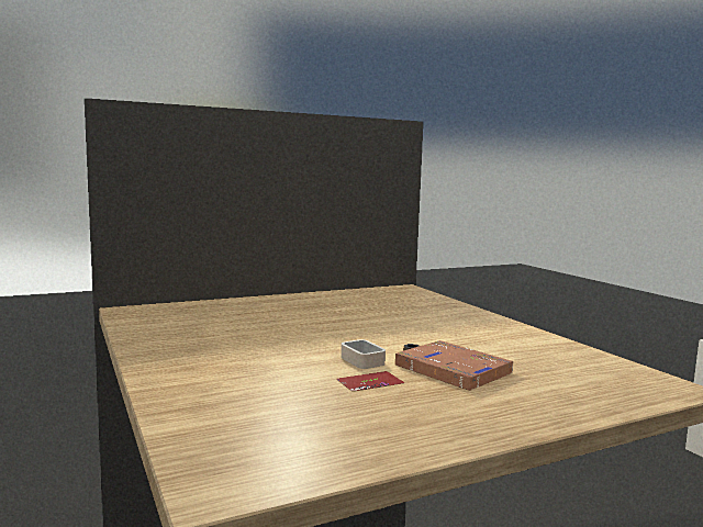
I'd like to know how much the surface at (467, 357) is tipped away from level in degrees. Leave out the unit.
0
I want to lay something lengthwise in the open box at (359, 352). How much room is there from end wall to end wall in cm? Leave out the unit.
6.3
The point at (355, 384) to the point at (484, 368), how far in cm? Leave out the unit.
19.3
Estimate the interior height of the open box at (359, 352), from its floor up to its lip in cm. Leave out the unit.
1.9
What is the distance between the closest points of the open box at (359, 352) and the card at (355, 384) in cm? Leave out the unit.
2.2
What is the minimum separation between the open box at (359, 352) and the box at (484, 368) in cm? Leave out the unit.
1.6
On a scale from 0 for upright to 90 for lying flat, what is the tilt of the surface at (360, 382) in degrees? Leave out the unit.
90
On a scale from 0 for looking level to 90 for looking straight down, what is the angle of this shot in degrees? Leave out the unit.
9
